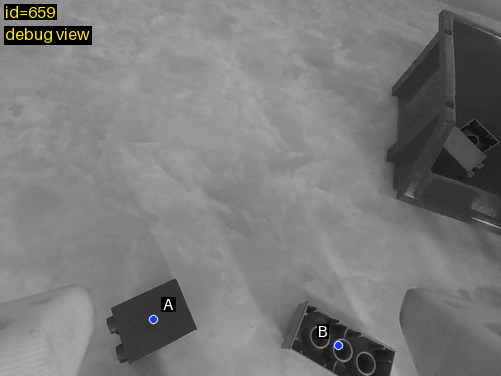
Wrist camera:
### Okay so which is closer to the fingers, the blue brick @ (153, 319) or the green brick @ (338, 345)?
The blue brick.

